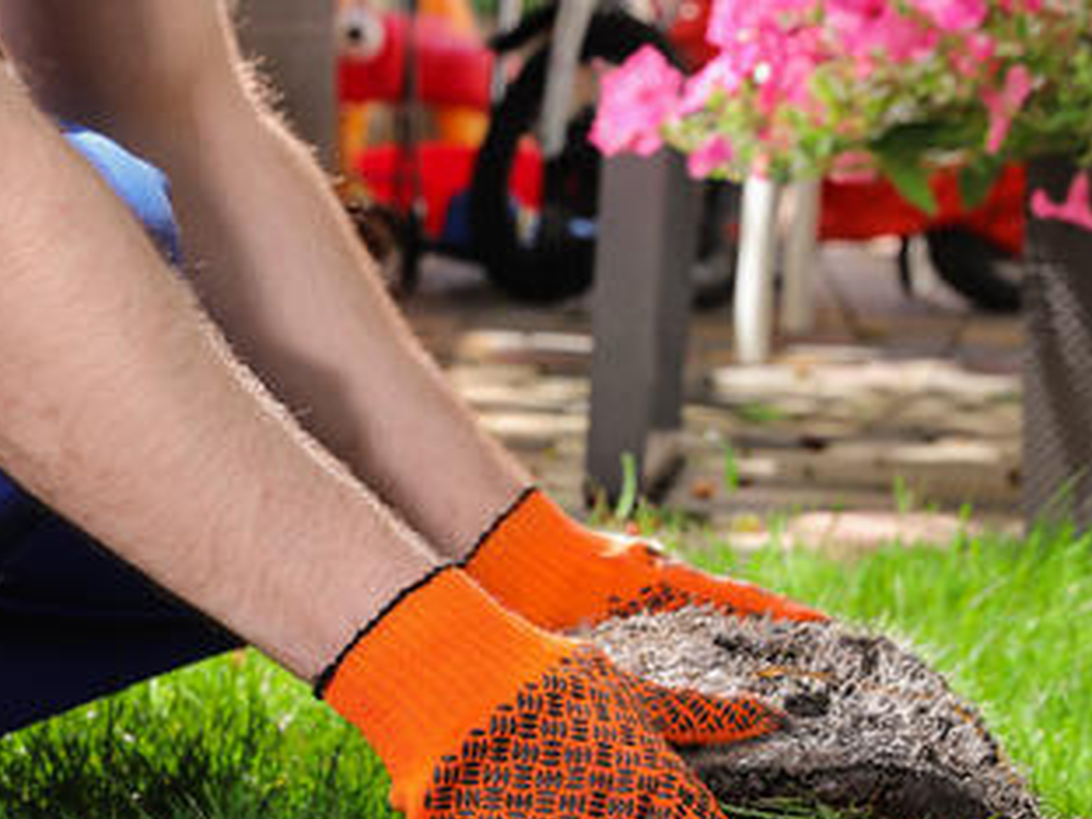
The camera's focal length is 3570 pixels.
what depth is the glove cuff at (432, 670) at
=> roughly 4.4 feet
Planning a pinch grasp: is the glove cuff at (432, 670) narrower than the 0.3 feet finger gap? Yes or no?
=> yes
